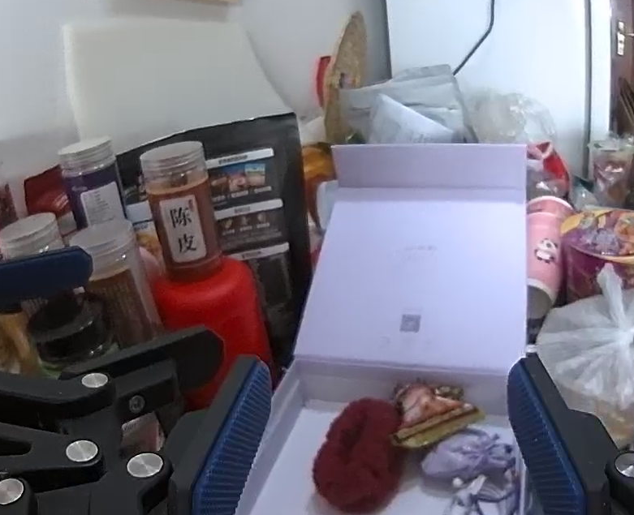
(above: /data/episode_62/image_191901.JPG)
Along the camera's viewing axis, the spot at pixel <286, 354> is 22.8 inches out.
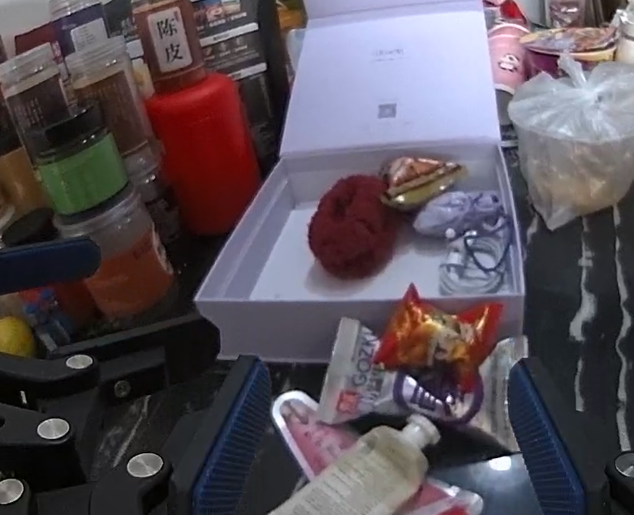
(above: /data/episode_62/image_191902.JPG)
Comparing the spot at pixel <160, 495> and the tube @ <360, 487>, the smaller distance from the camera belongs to the spot at pixel <160, 495>.
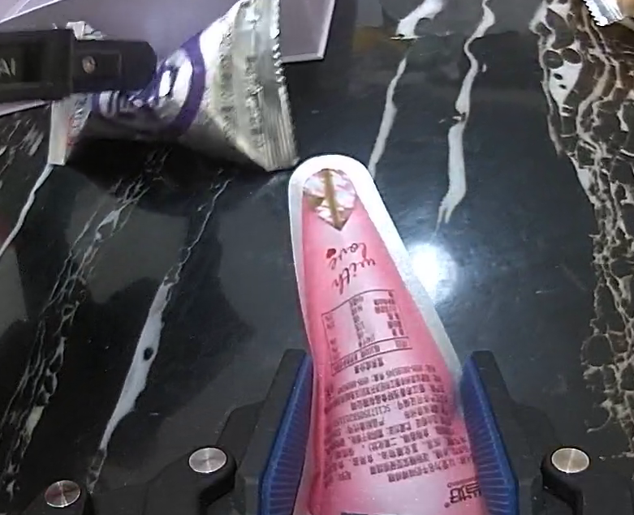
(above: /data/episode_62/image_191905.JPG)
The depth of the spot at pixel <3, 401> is 5.9 inches.
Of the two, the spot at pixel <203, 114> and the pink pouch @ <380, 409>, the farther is the spot at pixel <203, 114>.
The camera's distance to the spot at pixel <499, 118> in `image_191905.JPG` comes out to 6.9 inches.
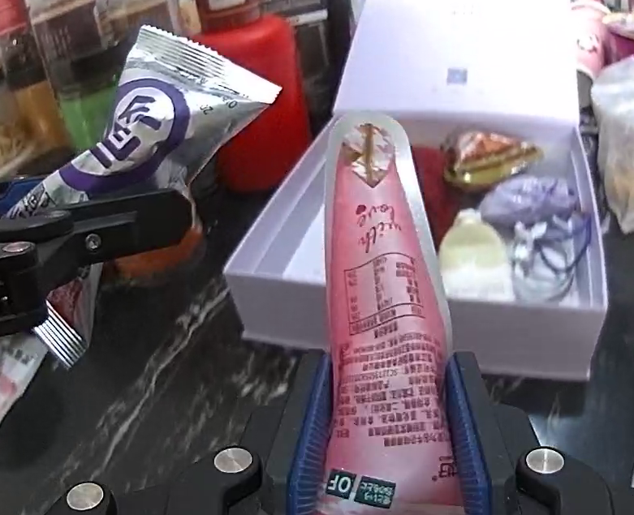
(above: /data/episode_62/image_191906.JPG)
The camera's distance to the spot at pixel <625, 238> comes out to 13.3 inches.
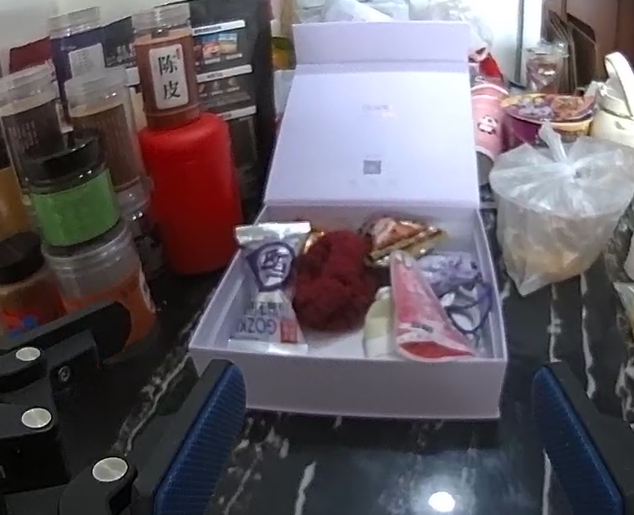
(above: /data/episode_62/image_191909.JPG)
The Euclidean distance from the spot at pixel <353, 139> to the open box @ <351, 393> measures 11.9 inches.
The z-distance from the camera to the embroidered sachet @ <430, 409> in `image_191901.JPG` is 15.6 inches.
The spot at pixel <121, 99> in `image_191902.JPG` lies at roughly 15.7 inches from the camera.
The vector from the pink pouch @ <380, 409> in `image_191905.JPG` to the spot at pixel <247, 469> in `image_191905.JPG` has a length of 1.7 inches.
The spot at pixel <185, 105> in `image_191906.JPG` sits 6.3 inches from the camera.
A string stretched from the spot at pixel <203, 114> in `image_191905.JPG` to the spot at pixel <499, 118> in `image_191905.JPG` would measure 4.3 inches.
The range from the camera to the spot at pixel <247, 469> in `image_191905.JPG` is 3.1 inches.
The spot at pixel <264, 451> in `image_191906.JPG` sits 3.4 inches from the camera.
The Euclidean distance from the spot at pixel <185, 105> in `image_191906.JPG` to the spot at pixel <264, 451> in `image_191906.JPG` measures 4.7 inches.
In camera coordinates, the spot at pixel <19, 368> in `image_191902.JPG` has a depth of 4.1 inches.
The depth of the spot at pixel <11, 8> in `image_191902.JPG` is 17.3 inches.
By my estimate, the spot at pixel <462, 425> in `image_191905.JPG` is 4.3 inches from the camera.
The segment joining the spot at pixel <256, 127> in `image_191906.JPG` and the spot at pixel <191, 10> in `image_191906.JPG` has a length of 6.0 inches.
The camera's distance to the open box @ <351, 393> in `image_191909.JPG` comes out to 13.3 inches.
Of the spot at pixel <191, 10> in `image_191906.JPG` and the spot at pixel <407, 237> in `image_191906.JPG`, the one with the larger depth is the spot at pixel <191, 10> in `image_191906.JPG`.
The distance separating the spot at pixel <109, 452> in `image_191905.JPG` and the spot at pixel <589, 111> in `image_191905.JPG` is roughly 8.2 inches.
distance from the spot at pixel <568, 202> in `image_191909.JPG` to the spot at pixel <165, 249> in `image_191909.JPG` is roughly 15.6 inches
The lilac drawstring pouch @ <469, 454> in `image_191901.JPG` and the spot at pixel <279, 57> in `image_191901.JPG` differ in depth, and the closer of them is the lilac drawstring pouch @ <469, 454> in `image_191901.JPG`.
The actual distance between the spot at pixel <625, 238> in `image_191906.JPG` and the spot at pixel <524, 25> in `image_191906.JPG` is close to 9.2 inches.
